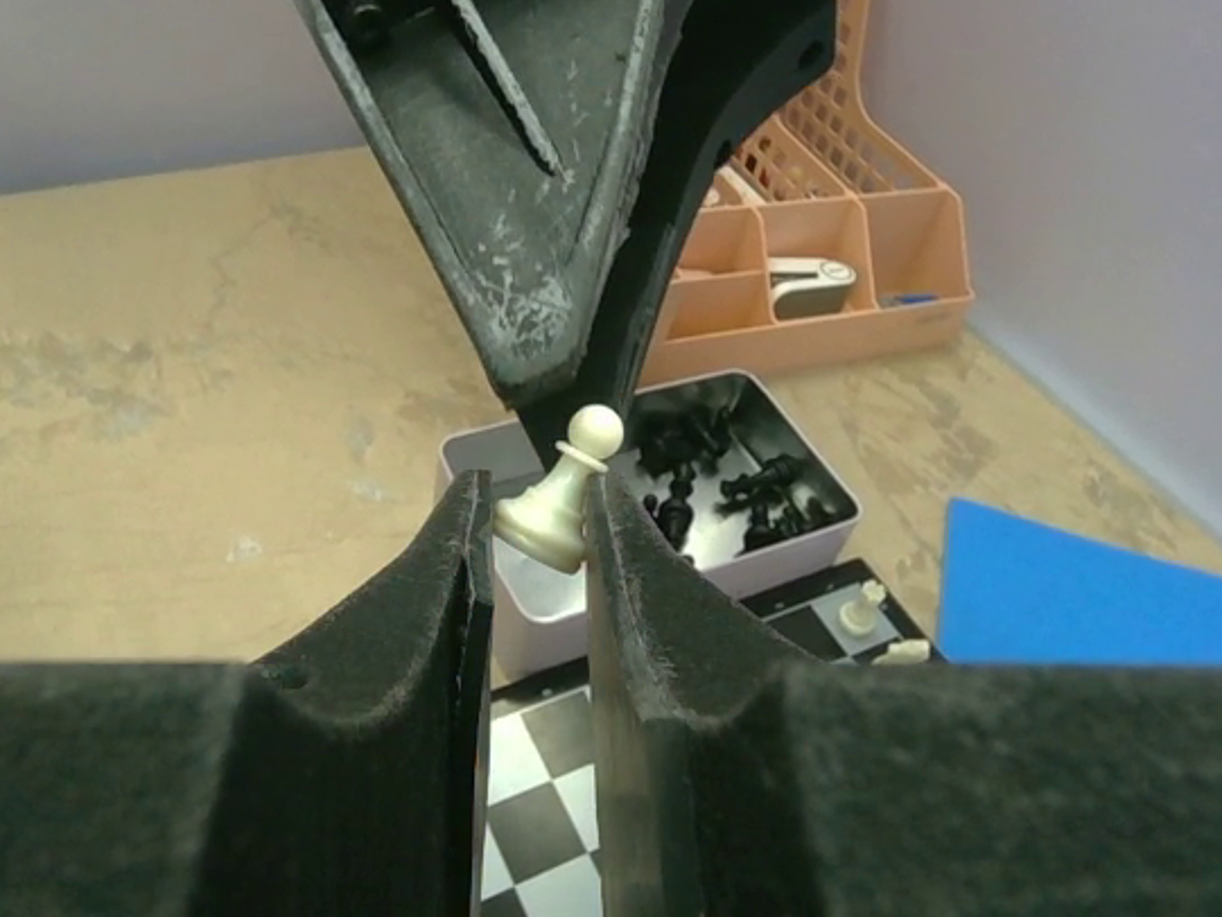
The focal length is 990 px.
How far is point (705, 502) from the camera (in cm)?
54.0
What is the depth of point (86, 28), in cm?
63.5
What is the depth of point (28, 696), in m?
0.033
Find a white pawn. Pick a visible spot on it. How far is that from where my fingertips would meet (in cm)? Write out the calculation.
Where the fingertips would meet: pixel (540, 491), depth: about 15.0 cm
White pawn: pixel (543, 516), depth: about 14.0 cm
Forward = object depth - fingertip depth = 14.0 - 15.0 = -1.0 cm
Right of the fingertips: about 0.0 cm
Down from the fingertips: about 0.3 cm
Straight-line distance = sqrt(forward^2 + right^2 + down^2) = sqrt((-1.0)^2 + 0.0^2 + 0.3^2) = 1.0 cm
